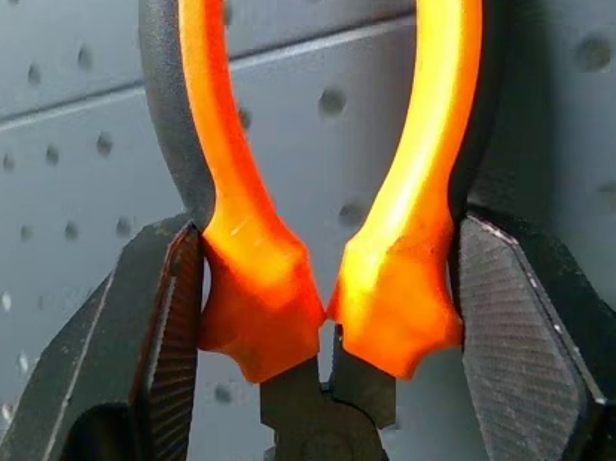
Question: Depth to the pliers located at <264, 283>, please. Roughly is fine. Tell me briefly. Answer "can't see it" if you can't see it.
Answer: Looks like 8 centimetres.

